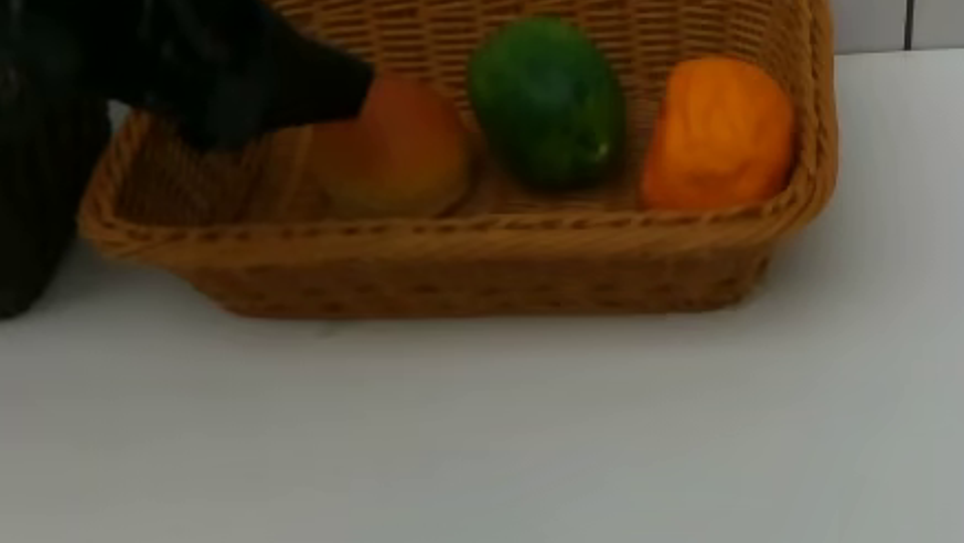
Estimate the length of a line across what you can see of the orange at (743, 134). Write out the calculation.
Real span ≈ 5.9 cm
Edge pixels: (654, 134), (793, 134)
Span in pixels = 793 - 654 = 139 px
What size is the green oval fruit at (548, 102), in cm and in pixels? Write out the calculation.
Real span ≈ 8.0 cm
Edge pixels: (514, 22), (585, 186)
Span in pixels = sqrt((585 - 514)^2 + (186 - 22)^2) = 179 px
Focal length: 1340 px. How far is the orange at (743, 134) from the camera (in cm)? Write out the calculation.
Depth = focal length * real span / span in pixels = 1340 * 5.9 / 139 = 56.9 cm
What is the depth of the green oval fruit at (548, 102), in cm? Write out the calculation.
Depth = focal length * real span / span in pixels = 1340 * 8.0 / 179 = 59.9 cm
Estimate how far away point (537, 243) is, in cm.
52.2
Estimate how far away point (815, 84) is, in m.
0.57
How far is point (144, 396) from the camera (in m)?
0.57
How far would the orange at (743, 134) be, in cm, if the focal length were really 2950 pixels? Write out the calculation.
Depth = focal length * real span / span in pixels = 2950 * 5.9 / 139 = 125.2 cm
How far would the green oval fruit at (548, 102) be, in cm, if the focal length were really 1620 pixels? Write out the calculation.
Depth = focal length * real span / span in pixels = 1620 * 8.0 / 179 = 72.4 cm
